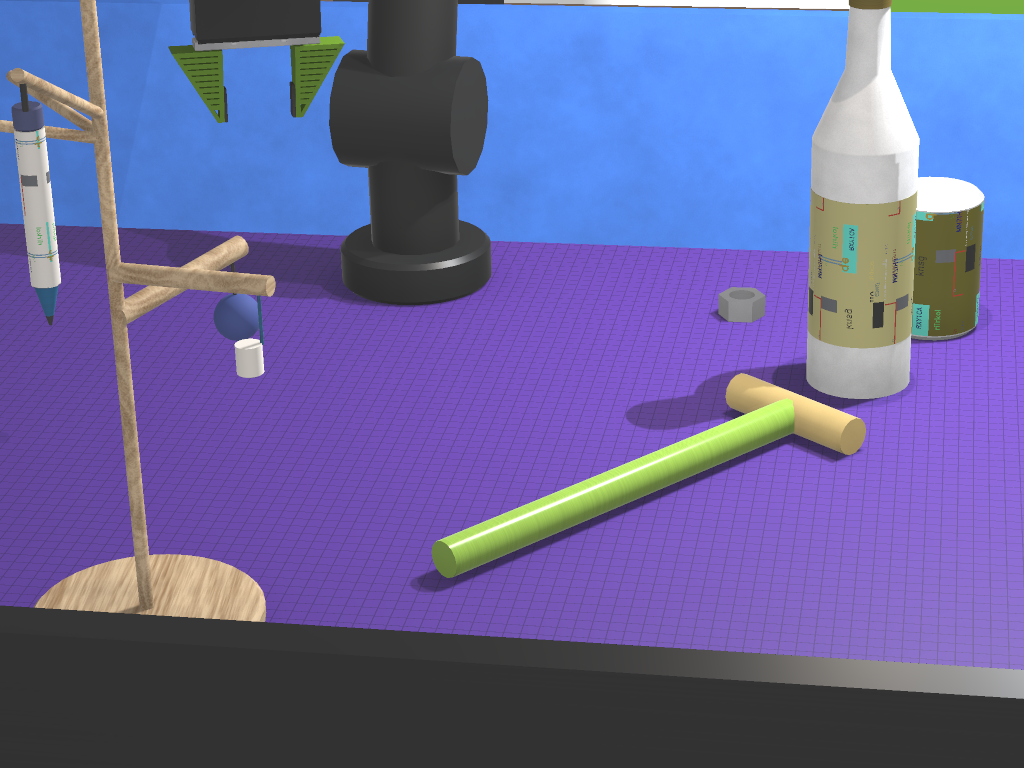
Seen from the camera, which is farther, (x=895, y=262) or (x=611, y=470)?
(x=895, y=262)

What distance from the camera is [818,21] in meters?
2.190

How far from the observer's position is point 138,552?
1468mm

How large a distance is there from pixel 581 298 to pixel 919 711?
3.736 ft

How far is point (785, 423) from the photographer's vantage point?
170.4 centimetres

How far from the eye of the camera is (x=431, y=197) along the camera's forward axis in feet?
6.440

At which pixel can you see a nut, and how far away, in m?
(741, 304), 1.914 m

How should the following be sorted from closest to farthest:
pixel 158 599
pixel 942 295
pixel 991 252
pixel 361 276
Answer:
pixel 158 599 < pixel 942 295 < pixel 361 276 < pixel 991 252

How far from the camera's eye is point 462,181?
2310 mm

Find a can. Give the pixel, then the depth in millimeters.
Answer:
(947, 258), 1845 millimeters

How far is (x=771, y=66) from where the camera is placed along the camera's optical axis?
7.263 ft

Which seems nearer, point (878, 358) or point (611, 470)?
point (611, 470)

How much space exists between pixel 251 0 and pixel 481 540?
399 millimetres

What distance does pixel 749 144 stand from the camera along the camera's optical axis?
2.247 m

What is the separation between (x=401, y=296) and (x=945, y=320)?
43.3 cm

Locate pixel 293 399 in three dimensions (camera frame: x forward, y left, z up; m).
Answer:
(1.805, 0.162, -0.011)

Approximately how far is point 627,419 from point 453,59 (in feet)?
1.185

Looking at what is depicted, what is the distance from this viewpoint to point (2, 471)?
1703mm

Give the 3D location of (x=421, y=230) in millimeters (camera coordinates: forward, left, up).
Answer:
(1970, 73, 124)
